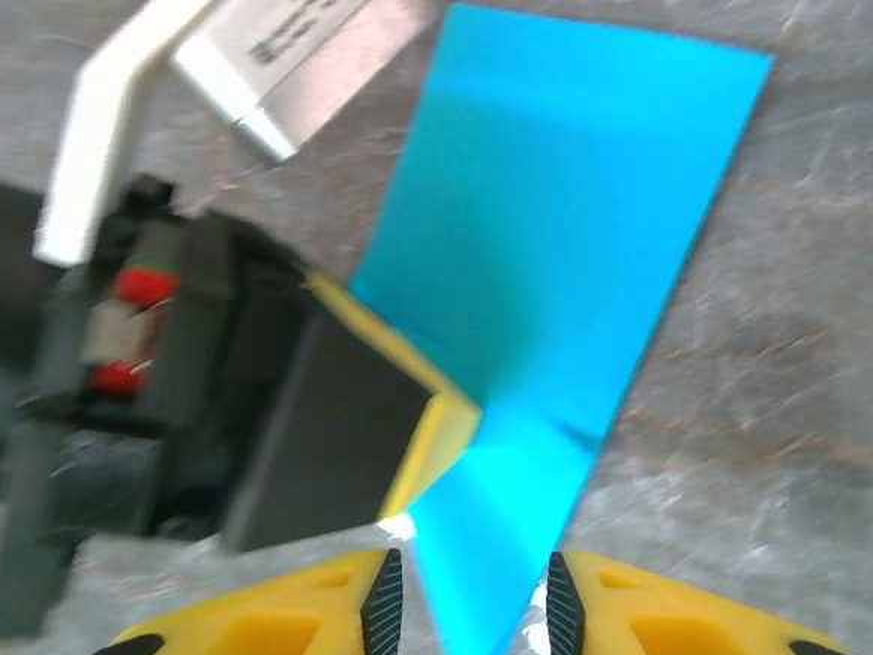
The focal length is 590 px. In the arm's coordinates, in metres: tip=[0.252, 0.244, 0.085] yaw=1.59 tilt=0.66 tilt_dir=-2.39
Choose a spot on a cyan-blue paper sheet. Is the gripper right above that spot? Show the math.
Cyan-blue paper sheet: pixel (566, 156)
Where the gripper would land: (599, 490)
Gap right in the picture ≈ -0.008 m
Gap up in the picture ≈ 0.090 m
Picture right, in the arm's axes = (cos(yaw), sin(yaw)) = (cos(1.59), sin(1.59)) = (-0.019, 1.000)
Picture up, in the arm's axes = (-sin(yaw), cos(yaw)) = (-1.000, -0.019)
Move = gap right × picture right + gap up × picture up = -0.008 × (-0.019, 1.000) + 0.090 × (-1.000, -0.019) = (-0.090, -0.010) m
New position = tip + move = (0.252, 0.244) + (-0.090, -0.010) = (0.162, 0.234) m
Distance to move = √((-0.090)² + (-0.010)²) = 0.091 m
Lined up (within 0.02 m)? 0.091 ≥ 0.02, so no
